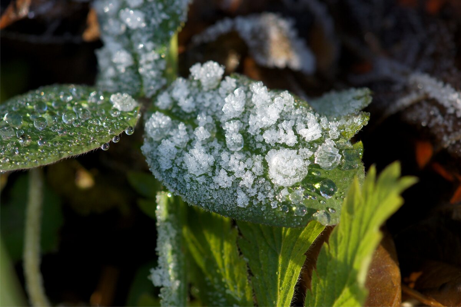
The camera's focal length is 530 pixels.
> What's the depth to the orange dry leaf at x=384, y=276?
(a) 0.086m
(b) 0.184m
(a) 0.086m
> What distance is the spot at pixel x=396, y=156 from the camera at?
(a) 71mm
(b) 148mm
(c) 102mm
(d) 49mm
(c) 102mm
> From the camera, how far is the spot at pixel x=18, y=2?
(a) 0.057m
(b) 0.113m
(b) 0.113m
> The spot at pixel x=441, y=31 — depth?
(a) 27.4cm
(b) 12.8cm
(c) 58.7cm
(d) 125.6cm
(b) 12.8cm
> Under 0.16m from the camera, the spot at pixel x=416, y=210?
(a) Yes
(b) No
(a) Yes
